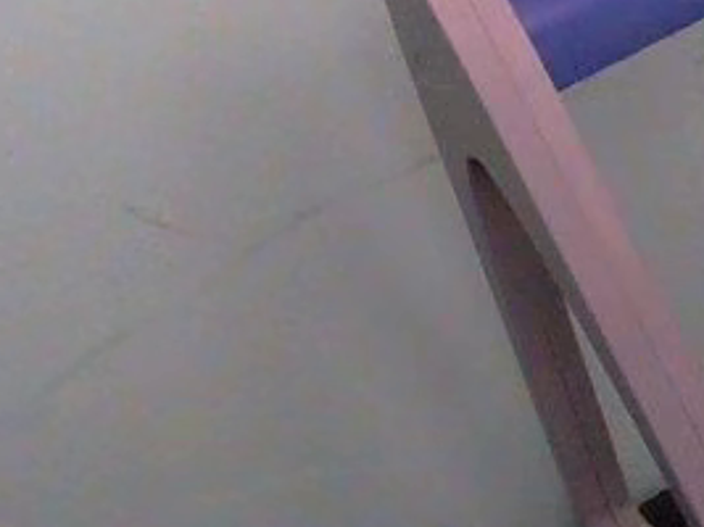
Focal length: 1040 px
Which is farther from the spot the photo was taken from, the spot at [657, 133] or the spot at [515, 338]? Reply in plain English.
The spot at [657, 133] is further away.
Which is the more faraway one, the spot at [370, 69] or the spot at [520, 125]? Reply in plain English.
The spot at [370, 69] is deeper.
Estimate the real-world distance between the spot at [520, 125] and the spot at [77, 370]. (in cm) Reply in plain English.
The distance is about 23.2 centimetres.
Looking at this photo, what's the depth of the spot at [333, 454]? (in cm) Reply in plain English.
The spot at [333, 454] sits about 46.9 centimetres away.
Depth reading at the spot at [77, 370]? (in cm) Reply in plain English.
Approximately 43.8 centimetres.
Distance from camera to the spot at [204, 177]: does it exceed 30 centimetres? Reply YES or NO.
YES
